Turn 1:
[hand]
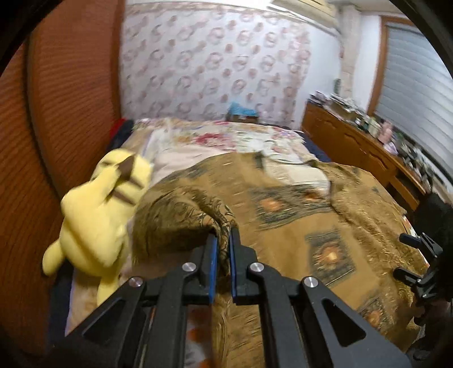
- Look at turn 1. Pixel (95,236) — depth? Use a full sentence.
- Pixel (95,236) sits 0.28 m from the camera.
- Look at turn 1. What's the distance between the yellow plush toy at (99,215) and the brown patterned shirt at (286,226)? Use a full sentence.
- The distance of the yellow plush toy at (99,215) from the brown patterned shirt at (286,226) is about 0.37 m.
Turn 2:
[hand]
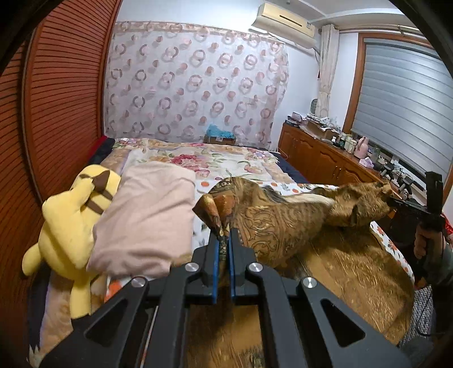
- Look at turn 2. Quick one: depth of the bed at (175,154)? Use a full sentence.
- The z-distance from the camera to the bed at (175,154) is 1.22 m.
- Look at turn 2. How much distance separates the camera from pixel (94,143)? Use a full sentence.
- In camera coordinates, pixel (94,143) has a depth of 0.87 m.
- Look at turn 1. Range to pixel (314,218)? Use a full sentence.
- The estimated depth of pixel (314,218) from the camera is 0.28 m.
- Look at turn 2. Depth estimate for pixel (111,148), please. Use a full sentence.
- Pixel (111,148) sits 1.01 m from the camera.
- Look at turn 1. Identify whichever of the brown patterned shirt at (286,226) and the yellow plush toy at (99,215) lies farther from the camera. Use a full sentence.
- Comparing how far the brown patterned shirt at (286,226) and the yellow plush toy at (99,215) are from the camera, the farther is the yellow plush toy.
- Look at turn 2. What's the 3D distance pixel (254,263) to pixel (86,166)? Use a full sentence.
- The straight-line distance between pixel (254,263) and pixel (86,166) is 1.04 m.
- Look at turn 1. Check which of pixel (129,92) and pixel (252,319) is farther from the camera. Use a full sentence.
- Between pixel (252,319) and pixel (129,92), the one that lies farther from the camera is pixel (129,92).
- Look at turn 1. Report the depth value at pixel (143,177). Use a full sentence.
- Relative to the camera, pixel (143,177) sits at a depth of 0.48 m.
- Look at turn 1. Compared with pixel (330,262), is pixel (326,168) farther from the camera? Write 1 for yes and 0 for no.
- 1
